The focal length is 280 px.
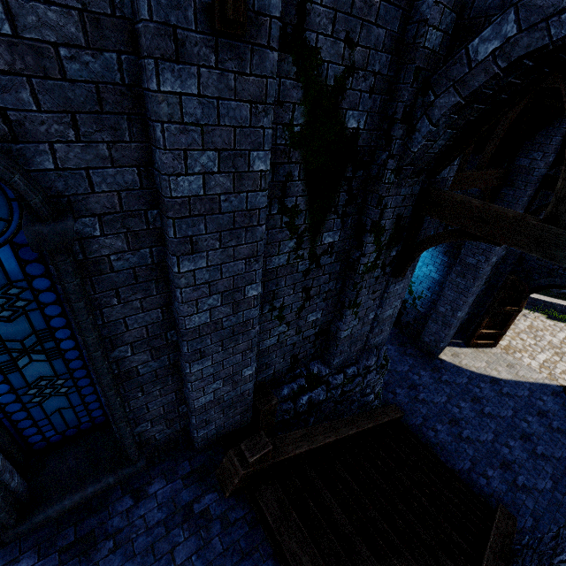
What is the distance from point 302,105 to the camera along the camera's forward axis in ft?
9.71

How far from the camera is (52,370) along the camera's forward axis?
330 centimetres

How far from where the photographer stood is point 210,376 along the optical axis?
12.6 feet

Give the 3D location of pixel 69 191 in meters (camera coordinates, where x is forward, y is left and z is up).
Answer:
(2.20, 1.66, 0.71)

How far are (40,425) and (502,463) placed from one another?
1076 cm

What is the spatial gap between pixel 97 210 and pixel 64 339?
175 cm

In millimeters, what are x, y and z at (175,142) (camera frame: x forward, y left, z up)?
(2201, 836, 1090)

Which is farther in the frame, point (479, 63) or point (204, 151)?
point (479, 63)

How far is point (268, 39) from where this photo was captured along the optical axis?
221 cm

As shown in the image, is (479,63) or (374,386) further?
(374,386)

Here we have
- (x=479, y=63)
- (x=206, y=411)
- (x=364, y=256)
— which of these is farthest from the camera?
(x=364, y=256)

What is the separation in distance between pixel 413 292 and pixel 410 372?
3.13 m

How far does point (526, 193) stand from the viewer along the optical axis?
7.59 m

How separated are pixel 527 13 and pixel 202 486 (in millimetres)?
6639

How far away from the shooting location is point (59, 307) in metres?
3.00

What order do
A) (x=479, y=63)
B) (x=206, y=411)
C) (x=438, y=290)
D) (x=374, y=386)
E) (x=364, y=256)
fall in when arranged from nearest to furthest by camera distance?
(x=479, y=63), (x=206, y=411), (x=364, y=256), (x=374, y=386), (x=438, y=290)

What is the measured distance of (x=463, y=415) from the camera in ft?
30.1

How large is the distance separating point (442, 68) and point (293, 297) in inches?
133

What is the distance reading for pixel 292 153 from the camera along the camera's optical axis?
318 cm

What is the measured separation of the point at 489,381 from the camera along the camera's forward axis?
10.5m

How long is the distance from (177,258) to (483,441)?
10.3 meters

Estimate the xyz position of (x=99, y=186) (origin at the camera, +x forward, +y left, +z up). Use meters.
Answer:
(2.30, 1.49, 0.79)

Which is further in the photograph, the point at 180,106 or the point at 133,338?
the point at 133,338
